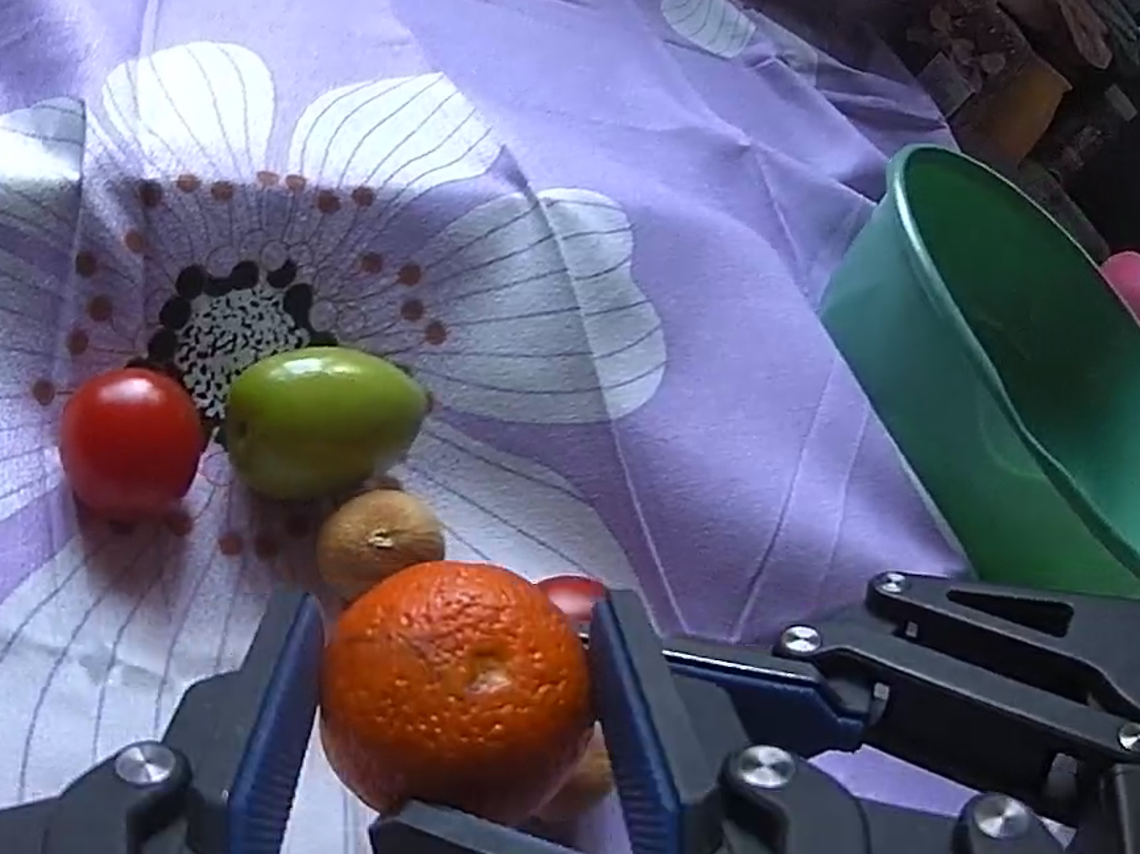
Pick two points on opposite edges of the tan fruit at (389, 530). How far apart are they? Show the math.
Physical size ≈ 2.6 cm
Opposite edges: (318, 564), (433, 511)
Apparent size = √((433 - 318)² + (564 - 511)²) = 127 px
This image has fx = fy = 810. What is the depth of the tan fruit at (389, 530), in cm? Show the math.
Depth = focal length × physical size / apparent size = 810 × 2.6 / 127 = 16.6 cm
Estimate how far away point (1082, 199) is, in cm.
64.1
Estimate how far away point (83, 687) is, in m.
0.134
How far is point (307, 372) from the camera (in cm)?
16.9
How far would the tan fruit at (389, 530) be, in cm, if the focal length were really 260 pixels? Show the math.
Depth = focal length × physical size / apparent size = 260 × 2.6 / 127 = 5.3 cm
